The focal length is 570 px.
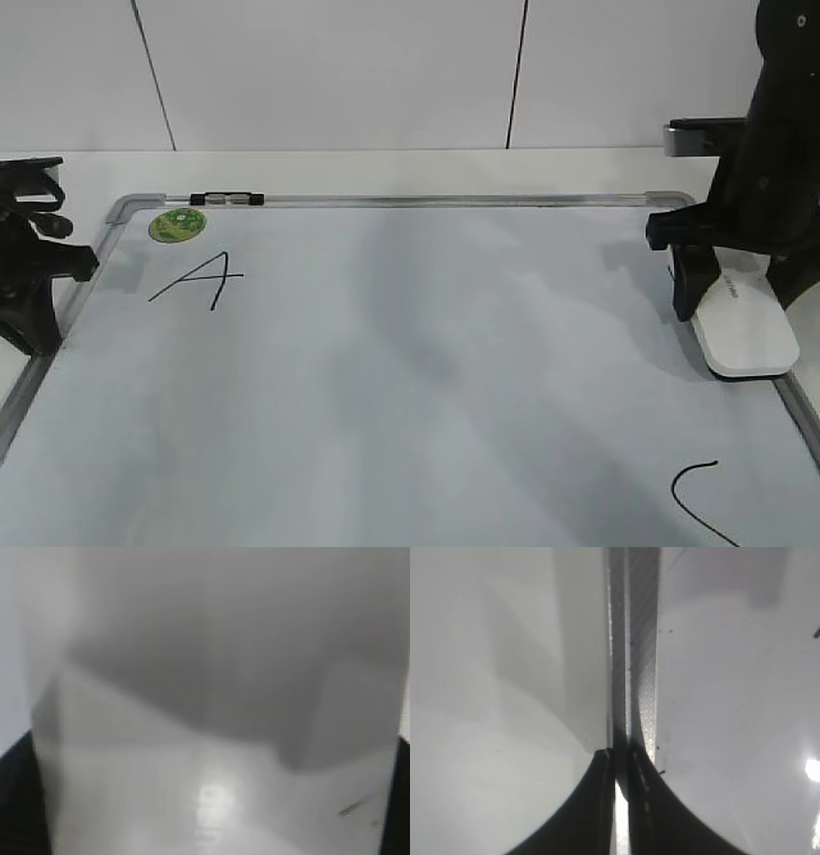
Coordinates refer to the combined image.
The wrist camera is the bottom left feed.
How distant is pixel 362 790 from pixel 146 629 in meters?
0.047

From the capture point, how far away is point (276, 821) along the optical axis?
0.101 meters

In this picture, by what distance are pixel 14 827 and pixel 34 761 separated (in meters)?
0.014

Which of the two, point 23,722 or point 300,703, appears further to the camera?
point 23,722

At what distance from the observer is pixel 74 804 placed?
10.4 centimetres

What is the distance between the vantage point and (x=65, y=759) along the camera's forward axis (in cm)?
9.9

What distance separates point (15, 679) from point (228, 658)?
84mm

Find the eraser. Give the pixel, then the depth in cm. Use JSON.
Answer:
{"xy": [217, 680], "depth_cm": 8.8}

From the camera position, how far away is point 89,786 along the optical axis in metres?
0.101

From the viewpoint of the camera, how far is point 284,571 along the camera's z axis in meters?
0.081

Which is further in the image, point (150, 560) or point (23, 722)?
point (23, 722)

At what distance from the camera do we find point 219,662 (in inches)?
3.40

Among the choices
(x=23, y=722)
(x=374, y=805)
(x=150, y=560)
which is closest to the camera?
(x=150, y=560)

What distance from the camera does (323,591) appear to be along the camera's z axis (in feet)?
0.269

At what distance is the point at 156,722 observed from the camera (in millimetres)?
91

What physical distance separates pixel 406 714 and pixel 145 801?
0.096 m

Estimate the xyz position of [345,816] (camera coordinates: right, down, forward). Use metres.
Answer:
(0.025, 0.020, 0.102)

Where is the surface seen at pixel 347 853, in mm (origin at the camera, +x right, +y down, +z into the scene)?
(26, 27, 106)
